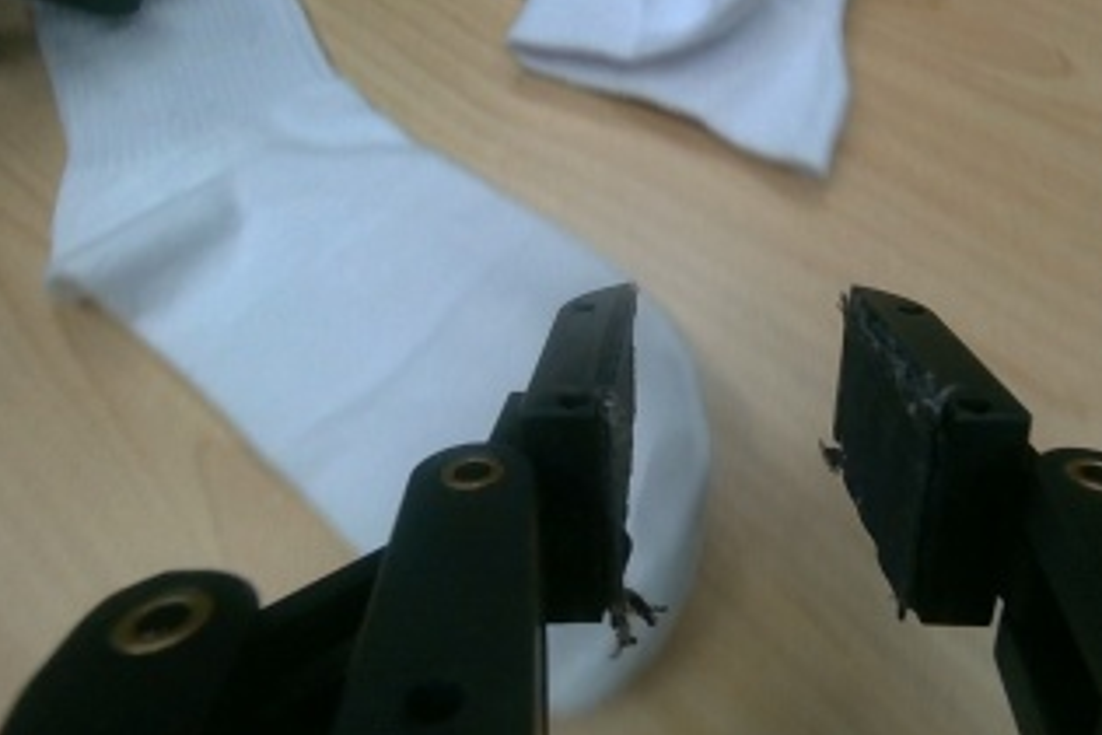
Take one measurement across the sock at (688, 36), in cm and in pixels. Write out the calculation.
Real size ≈ 8.9 cm
Edge pixels: (512, 36), (841, 36)
Apparent size = 841 - 512 = 329 px
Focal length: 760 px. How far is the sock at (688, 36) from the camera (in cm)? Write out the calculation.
Depth = focal length · real size / apparent size = 760 · 8.9 / 329 = 20.6 cm
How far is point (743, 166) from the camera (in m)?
0.201
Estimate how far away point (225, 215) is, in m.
0.190
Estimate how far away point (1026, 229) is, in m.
0.190
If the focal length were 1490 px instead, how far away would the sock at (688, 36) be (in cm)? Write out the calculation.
Depth = focal length · real size / apparent size = 1490 · 8.9 / 329 = 40.3 cm
